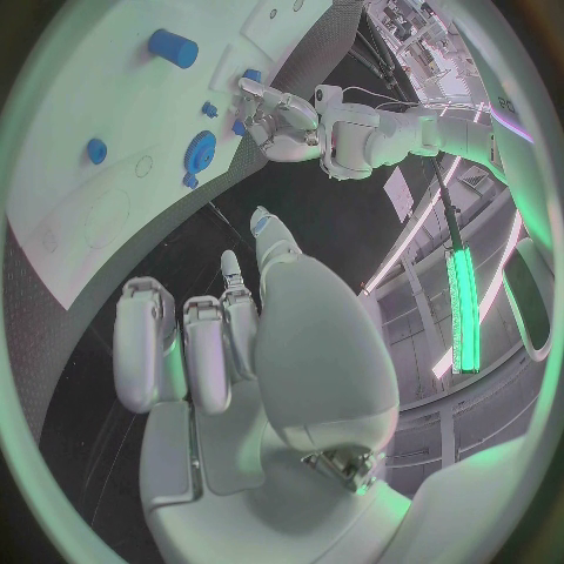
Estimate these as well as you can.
Range to the spot at pixel column 195, row 217 (cm)? No need to be exact. Tell me briefly.
Roughly 78 centimetres from the viewpoint.
Please tell me the depth of the spot at pixel column 395, row 283 as seen from the camera. (in cm) No need to be exact. Tell me briefly.
Maybe 241 centimetres.
Figure out whether the spot at pixel column 235, row 209 or the spot at pixel column 176, row 179 is nearer the camera. Answer in a sentence.
It's the spot at pixel column 176, row 179.
